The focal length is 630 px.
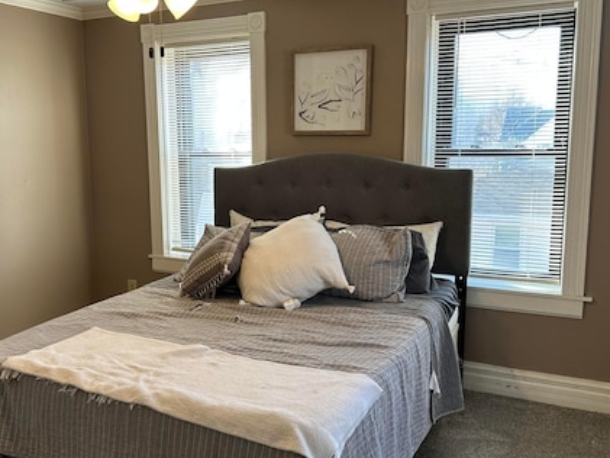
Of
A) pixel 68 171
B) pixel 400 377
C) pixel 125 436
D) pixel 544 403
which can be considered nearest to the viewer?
pixel 125 436

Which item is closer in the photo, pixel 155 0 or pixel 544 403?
pixel 155 0

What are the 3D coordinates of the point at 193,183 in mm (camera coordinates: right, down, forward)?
(-798, -325, 4441)

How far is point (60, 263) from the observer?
4.46m

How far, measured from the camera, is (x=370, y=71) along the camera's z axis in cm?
374

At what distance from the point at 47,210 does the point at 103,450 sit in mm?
2734

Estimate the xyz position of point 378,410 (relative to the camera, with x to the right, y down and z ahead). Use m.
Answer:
(0.24, 0.61, 2.12)

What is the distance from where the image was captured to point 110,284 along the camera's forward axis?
187 inches

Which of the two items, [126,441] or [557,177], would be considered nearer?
[126,441]

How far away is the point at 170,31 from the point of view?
13.9ft

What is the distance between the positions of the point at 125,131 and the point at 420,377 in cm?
292

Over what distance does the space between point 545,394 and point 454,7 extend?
7.18ft

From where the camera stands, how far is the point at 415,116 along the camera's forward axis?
12.1 ft

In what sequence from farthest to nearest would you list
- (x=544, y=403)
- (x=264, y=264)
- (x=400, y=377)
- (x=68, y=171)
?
1. (x=68, y=171)
2. (x=544, y=403)
3. (x=264, y=264)
4. (x=400, y=377)

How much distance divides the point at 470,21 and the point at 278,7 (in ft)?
3.79

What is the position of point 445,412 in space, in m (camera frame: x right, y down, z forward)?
(0.64, 0.85, 2.96)

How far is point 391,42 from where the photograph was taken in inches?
145

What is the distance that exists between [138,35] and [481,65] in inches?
91.3

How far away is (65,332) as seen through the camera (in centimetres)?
255

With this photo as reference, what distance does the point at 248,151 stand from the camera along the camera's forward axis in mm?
4213

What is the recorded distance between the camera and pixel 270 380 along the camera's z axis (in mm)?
2075

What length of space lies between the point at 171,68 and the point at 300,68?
1.03 meters

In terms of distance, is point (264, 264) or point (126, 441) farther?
point (264, 264)
